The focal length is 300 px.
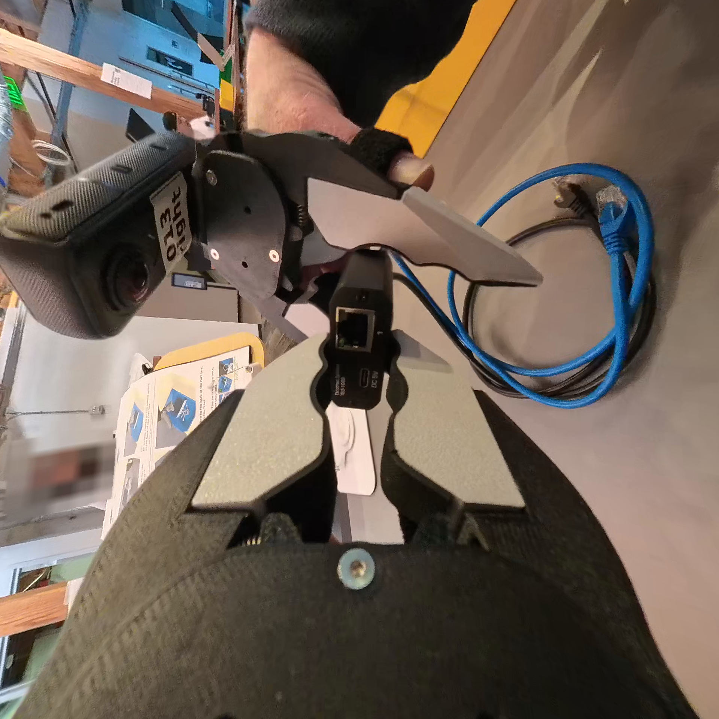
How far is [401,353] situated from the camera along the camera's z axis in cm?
10.9

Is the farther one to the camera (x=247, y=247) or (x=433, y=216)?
(x=247, y=247)

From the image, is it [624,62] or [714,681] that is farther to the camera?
[624,62]

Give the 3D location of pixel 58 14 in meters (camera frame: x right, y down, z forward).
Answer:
(-3.795, -4.353, 3.805)

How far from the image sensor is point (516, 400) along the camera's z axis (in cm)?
26.1

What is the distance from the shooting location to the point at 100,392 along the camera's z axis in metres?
3.912

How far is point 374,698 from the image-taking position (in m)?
0.037

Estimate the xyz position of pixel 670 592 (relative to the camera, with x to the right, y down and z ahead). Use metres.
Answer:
(0.180, 0.135, 0.175)

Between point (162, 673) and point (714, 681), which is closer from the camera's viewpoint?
point (162, 673)

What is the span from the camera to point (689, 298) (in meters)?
0.169

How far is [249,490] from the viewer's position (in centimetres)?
6.5

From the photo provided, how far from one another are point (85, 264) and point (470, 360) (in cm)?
27.6

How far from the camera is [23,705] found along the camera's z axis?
4.0cm

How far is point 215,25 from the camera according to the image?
13.268 feet

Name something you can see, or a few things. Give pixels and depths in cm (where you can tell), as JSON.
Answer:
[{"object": "black cord", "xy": [486, 369]}, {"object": "small black switch", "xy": [361, 280], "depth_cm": 10.7}, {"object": "blue cord", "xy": [630, 311]}, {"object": "loose plug", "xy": [612, 212], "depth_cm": 18.8}, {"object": "white card", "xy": [354, 455], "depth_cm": 52.7}]

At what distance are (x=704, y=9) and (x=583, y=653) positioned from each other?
0.307 metres

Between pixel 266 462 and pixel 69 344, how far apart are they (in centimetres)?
533.6

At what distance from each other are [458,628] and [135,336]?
5330 millimetres
